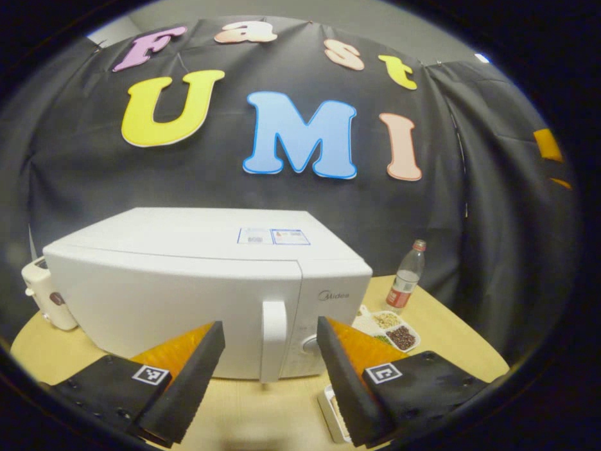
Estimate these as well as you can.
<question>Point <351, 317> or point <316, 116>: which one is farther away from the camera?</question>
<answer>Point <316, 116></answer>
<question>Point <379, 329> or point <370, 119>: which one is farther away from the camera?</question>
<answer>Point <370, 119></answer>
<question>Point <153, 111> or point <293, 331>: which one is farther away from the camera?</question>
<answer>Point <153, 111></answer>
